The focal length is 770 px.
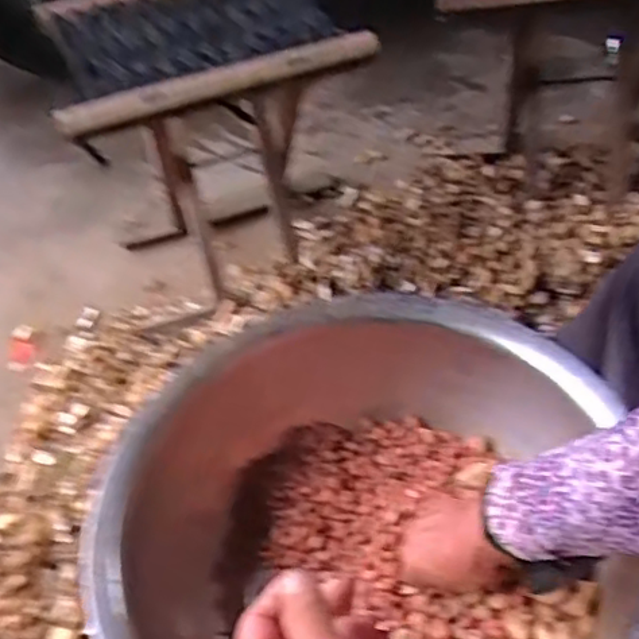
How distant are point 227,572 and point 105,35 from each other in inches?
22.23

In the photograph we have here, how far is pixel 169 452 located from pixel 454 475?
0.28 m

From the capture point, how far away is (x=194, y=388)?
741mm

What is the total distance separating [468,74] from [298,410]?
0.62 metres

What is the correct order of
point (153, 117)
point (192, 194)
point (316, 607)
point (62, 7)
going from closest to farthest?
point (316, 607)
point (153, 117)
point (62, 7)
point (192, 194)

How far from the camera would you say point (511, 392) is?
725 millimetres

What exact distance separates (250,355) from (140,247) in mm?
393

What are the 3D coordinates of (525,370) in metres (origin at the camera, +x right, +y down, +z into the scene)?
(0.190, 0.047, 0.702)

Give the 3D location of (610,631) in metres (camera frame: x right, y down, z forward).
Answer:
(0.233, 0.250, 0.590)

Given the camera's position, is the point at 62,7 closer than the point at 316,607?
No

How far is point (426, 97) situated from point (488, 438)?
1.902ft

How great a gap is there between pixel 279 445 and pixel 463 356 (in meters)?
0.22

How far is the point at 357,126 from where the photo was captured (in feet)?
3.76

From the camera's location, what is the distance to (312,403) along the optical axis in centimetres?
79.3

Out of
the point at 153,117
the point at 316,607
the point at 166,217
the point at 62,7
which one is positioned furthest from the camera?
the point at 166,217

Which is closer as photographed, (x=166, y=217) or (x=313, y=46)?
(x=313, y=46)

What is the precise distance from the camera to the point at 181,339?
2.996 feet

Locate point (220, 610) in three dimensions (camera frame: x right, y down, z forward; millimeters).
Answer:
(-95, 277, 710)

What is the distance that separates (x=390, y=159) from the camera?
1108 mm

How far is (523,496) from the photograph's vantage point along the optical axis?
1.688ft

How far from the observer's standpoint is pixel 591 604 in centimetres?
59.9

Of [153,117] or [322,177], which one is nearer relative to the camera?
[153,117]

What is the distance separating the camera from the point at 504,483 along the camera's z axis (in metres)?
0.54
